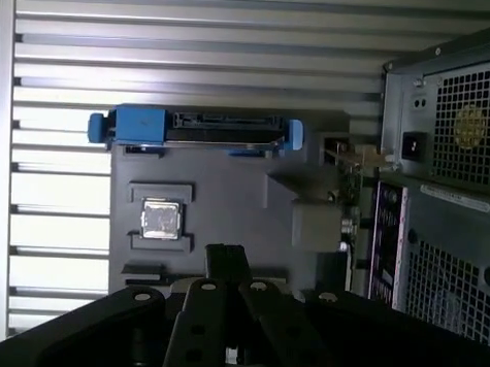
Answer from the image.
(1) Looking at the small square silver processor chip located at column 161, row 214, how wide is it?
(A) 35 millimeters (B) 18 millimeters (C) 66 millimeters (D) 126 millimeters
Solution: (A)
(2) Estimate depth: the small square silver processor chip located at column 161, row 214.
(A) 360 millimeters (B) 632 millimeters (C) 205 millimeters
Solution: (A)
